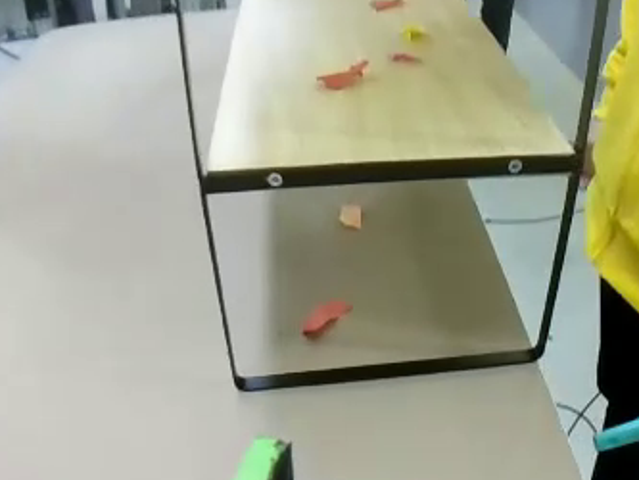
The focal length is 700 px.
the spot at pixel (x=279, y=196) range from camera:
63.1 cm.
Euclidean distance the shelf located at (x=380, y=87) to the spot at pixel (x=83, y=409):
28.7 cm.
Distance (the spot at pixel (x=171, y=60), the spot at pixel (x=313, y=292)):
53.4 cm.
the shelf located at (x=380, y=87) depth:
42.7 cm.
